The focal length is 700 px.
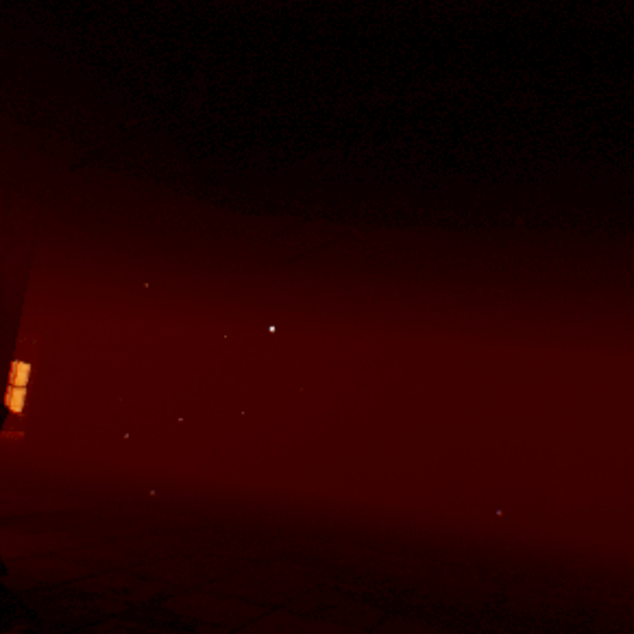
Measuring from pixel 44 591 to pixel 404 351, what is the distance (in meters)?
8.67

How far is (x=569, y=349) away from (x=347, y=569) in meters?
6.62

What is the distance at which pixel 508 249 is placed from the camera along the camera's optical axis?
5589 millimetres

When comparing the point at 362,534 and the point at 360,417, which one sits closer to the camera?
the point at 362,534

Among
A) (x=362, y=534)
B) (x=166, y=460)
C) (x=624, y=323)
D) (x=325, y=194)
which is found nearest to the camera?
(x=325, y=194)

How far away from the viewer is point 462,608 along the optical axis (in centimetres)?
463

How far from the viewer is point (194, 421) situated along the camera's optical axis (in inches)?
502

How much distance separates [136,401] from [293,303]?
5167 mm

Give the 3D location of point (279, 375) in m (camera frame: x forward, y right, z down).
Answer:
(12.40, -0.70, 1.02)

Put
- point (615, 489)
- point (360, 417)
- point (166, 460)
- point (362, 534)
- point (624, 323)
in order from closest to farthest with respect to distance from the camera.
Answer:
point (362, 534) → point (624, 323) → point (615, 489) → point (360, 417) → point (166, 460)

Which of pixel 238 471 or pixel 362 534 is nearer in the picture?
pixel 362 534

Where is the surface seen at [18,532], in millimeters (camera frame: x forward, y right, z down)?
(5132, -2239, 1599)

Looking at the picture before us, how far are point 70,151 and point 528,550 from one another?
6.52m

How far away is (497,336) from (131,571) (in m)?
7.16

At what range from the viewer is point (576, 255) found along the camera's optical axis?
18.0 ft

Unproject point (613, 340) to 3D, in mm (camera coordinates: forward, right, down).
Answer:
(9644, 3935, 298)

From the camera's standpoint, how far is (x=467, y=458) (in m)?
11.2

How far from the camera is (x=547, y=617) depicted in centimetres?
472

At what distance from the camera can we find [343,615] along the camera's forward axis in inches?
160

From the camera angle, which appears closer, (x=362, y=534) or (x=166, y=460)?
(x=362, y=534)

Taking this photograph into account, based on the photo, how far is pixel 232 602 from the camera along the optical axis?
400 centimetres

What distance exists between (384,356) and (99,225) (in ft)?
22.0

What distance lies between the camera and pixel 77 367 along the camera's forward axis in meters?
13.8
